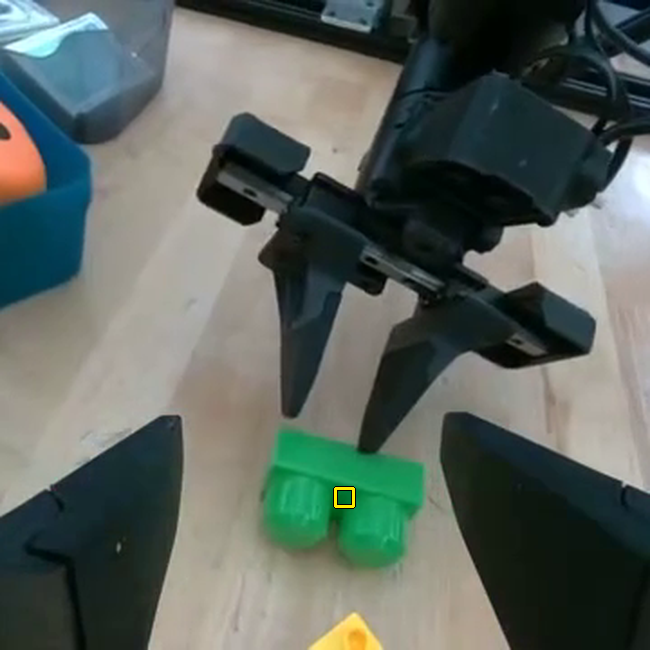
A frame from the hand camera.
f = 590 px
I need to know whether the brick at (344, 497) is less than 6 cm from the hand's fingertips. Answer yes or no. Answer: No.
